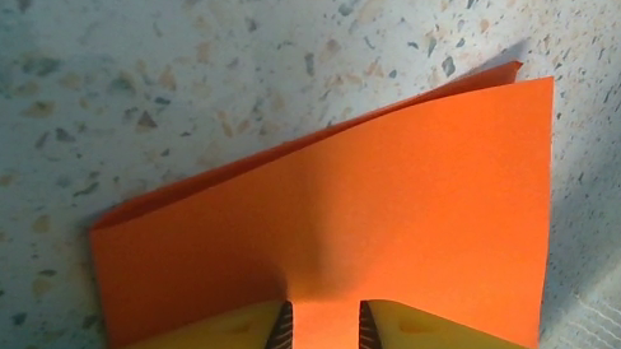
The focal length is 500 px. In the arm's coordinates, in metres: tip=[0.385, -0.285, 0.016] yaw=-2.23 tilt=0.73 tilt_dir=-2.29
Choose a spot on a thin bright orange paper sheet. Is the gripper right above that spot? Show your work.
Thin bright orange paper sheet: pixel (412, 204)
Spot straight below the gripper: (312, 314)
Gap right in the image ~ 0.026 m
Gap up in the image ~ 0.014 m
Image right, in the arm's axes = (cos(yaw), sin(yaw)) = (cos(-2.23), sin(-2.23)) = (-0.612, -0.790)
Image up, in the arm's axes = (-sin(yaw), cos(yaw)) = (0.790, -0.612)
Move = gap right * image right + gap up * image up = 0.026 * (-0.612, -0.790) + 0.014 * (0.790, -0.612) = (-0.005, -0.029) m
New position = tip + move = (0.385, -0.285) + (-0.005, -0.029) = (0.380, -0.314) m
Length of the move = sqrt((-0.005)**2 + (-0.029)**2) = 0.029 m
Lined up (within 0.02 m)? 0.029 >= 0.02, so no
